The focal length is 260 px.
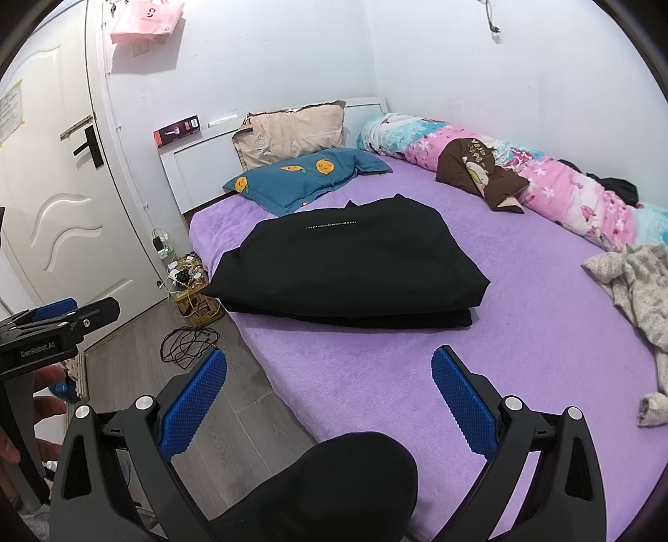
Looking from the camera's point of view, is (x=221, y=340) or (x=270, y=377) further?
(x=221, y=340)

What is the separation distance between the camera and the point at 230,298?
1.696ft

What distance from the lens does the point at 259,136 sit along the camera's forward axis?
3.535 ft

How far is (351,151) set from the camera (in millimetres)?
1144

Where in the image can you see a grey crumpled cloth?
[639,292]

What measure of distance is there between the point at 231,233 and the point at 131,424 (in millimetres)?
886

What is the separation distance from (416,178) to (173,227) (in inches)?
48.98

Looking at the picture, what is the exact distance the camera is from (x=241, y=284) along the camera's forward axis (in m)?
0.515

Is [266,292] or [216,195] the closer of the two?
[266,292]

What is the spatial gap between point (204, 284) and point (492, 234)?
1149 millimetres

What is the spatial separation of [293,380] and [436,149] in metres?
1.157

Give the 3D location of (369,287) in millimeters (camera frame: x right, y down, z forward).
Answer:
(72, 15, 448)

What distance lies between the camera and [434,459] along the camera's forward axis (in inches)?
11.07

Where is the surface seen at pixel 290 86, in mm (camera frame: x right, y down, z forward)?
(-221, -1107, 1163)

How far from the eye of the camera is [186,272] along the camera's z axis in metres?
1.055

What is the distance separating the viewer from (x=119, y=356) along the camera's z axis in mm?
1026

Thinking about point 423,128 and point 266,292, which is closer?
point 266,292

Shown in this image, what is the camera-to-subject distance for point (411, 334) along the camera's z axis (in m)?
0.460
